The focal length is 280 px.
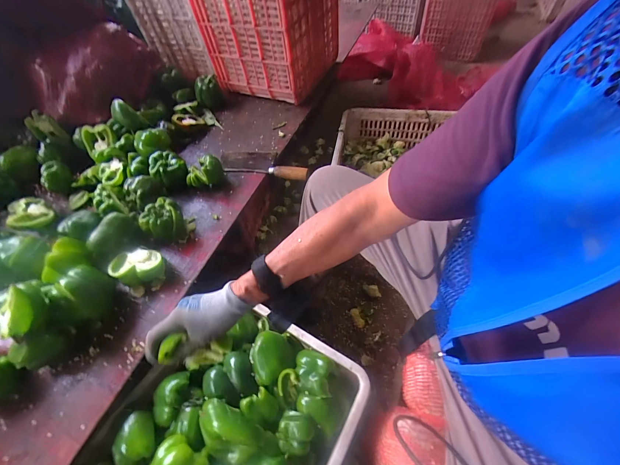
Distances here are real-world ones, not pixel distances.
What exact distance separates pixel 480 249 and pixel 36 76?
123.6 cm

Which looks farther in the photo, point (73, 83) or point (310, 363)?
point (73, 83)

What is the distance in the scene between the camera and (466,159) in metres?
0.251

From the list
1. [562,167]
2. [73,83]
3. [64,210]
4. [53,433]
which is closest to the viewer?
[562,167]

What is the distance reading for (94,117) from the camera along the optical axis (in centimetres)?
86.7

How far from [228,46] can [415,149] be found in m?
0.846

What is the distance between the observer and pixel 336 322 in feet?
2.814

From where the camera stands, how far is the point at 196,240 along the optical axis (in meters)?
0.637

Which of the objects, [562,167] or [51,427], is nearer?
[562,167]

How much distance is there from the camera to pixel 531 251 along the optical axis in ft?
0.741

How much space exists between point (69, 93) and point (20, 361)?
762 millimetres

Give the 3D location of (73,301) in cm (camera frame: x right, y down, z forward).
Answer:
(-42.1, 12.2, 50.0)

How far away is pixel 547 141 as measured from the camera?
186mm

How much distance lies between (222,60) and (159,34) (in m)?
0.317

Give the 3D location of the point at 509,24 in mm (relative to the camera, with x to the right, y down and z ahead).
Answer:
(1484, -1547, 2086)

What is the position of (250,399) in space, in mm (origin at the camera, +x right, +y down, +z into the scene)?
(-99, 276, 463)

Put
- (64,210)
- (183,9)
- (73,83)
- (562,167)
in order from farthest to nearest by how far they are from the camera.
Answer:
1. (183,9)
2. (73,83)
3. (64,210)
4. (562,167)

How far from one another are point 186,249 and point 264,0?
0.776 metres

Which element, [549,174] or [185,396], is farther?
[185,396]

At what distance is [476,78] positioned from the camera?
1.447 m

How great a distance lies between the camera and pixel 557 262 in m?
0.203

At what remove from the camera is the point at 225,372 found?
0.493 metres

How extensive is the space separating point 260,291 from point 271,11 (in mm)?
849
